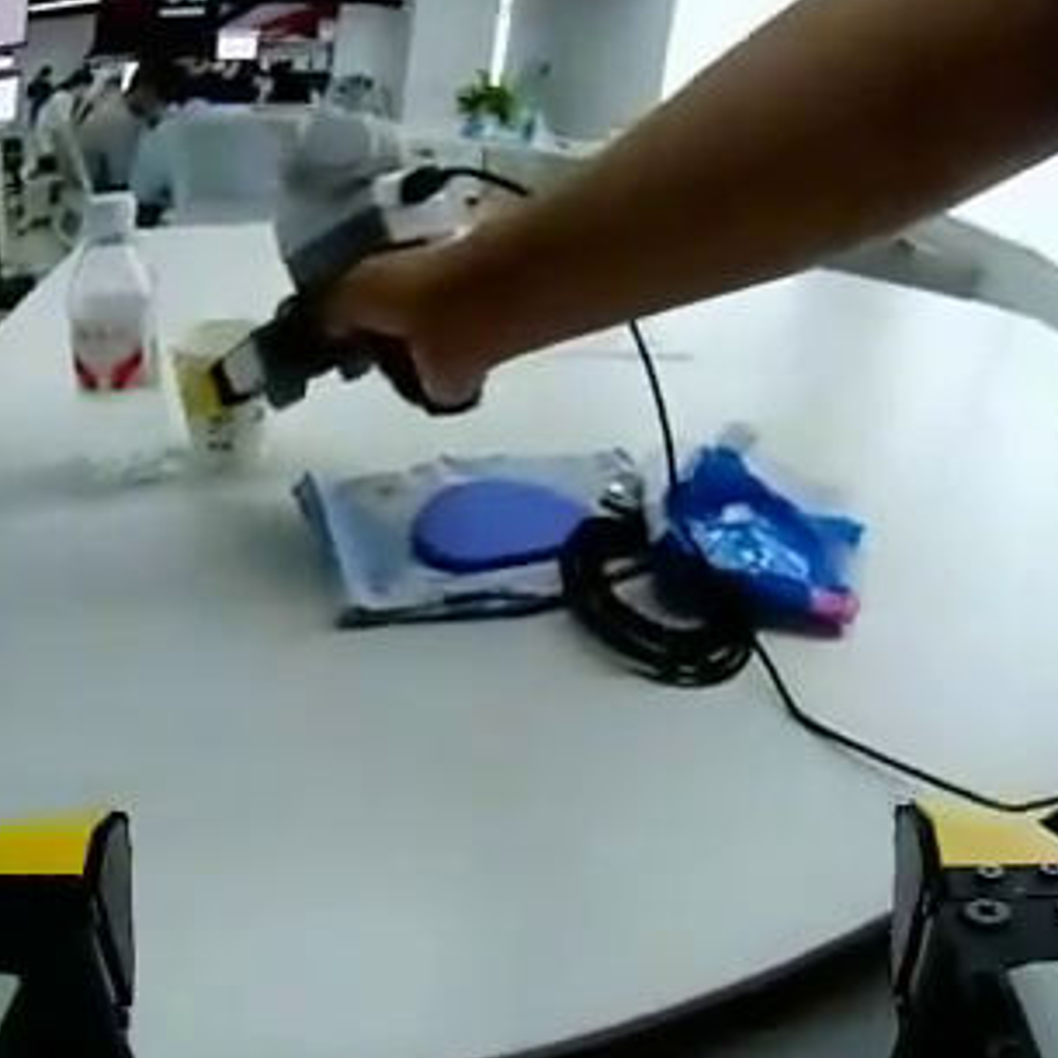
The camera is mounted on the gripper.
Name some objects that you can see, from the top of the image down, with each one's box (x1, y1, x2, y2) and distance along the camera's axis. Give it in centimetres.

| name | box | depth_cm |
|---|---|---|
| green potted plant | [454, 73, 517, 135] | 339.9 |
| office chair | [160, 108, 305, 225] | 202.8 |
| clear plastic bottle | [66, 194, 177, 479] | 40.3 |
| blue plastic package | [666, 444, 864, 631] | 38.6 |

